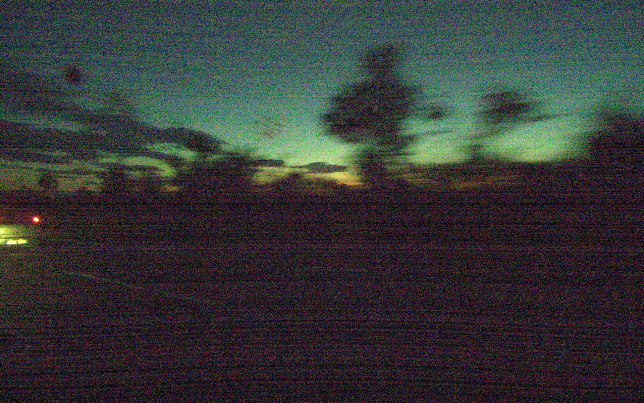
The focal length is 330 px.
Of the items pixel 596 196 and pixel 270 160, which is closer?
pixel 596 196

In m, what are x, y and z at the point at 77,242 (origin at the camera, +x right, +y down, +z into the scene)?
(-11.76, 1.59, 15.80)

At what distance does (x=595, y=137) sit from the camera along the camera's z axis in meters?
13.1

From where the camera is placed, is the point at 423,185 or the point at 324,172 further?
the point at 324,172

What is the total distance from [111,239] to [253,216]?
26.9 feet

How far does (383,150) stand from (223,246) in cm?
901

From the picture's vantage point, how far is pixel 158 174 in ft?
94.8

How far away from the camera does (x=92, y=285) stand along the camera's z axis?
21.7 ft

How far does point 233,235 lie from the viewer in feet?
53.1

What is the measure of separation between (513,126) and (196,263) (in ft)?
44.8

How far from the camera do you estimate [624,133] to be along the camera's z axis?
39.1 feet

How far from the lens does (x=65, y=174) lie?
41.3 metres

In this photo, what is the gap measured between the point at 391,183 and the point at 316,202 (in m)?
4.81

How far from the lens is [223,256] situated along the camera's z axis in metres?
11.0

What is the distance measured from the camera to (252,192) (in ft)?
74.2

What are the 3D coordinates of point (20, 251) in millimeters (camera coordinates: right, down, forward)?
(-11392, 1569, 12438)

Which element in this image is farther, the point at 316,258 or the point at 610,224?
the point at 610,224

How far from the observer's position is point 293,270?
8313mm

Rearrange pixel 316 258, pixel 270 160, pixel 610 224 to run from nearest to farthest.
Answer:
pixel 316 258, pixel 610 224, pixel 270 160

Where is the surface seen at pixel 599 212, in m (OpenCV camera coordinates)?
(10.44, 0.16, 12.39)

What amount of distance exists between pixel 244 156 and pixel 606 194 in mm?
19176

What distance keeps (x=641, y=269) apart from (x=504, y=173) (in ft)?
23.0

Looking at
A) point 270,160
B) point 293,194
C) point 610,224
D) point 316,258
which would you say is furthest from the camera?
point 270,160
